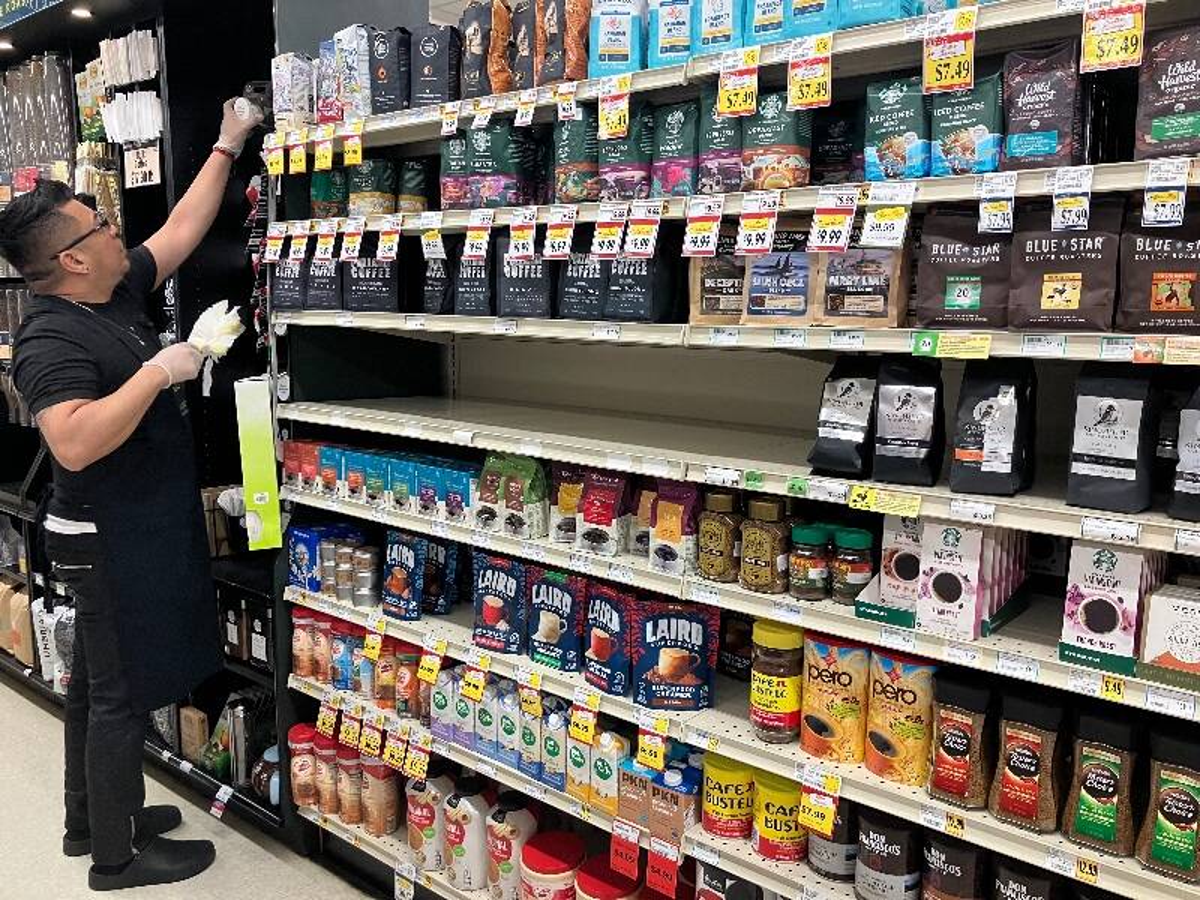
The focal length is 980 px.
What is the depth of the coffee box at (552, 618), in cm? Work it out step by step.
Endpoints: (558, 570), (553, 669)
Physical size: about 27.2 cm
Apparent size = sqrt((558 - 553)^2 + (669 - 570)^2) = 99 px
Depth = focal length * physical size / apparent size = 980 * 27.2 / 99 = 269.3 cm
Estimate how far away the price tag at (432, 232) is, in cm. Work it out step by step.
Endpoints: (430, 211), (433, 259)
Physical size: about 13.8 cm
Apparent size = sqrt((433 - 430)^2 + (259 - 211)^2) = 48 px
Depth = focal length * physical size / apparent size = 980 * 13.8 / 48 = 281.8 cm
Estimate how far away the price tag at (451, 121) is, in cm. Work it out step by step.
Endpoints: (450, 102), (449, 136)
Physical size: about 9.2 cm
Apparent size = sqrt((450 - 449)^2 + (136 - 102)^2) = 34 px
Depth = focal length * physical size / apparent size = 980 * 9.2 / 34 = 265.2 cm
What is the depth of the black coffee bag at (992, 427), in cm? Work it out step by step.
Endpoints: (996, 359), (989, 495)
Physical size: about 26.4 cm
Apparent size = sqrt((996 - 989)^2 + (495 - 359)^2) = 136 px
Depth = focal length * physical size / apparent size = 980 * 26.4 / 136 = 190.2 cm
